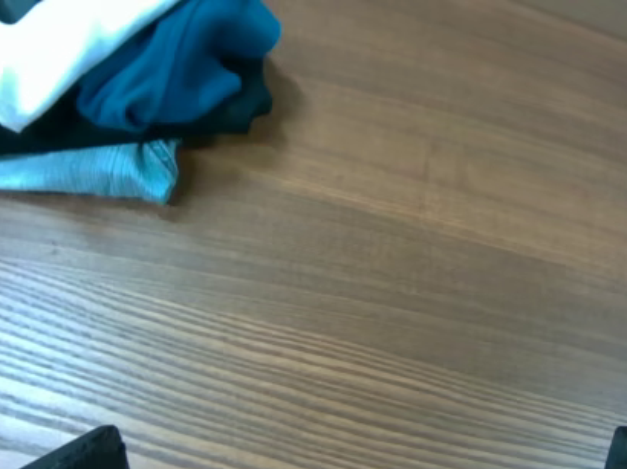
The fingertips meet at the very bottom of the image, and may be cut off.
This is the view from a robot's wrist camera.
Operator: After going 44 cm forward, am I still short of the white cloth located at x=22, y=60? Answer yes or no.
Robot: no
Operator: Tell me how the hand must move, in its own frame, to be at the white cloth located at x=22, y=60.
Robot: 7.7 in left, 2.4 in up and 9.1 in forward
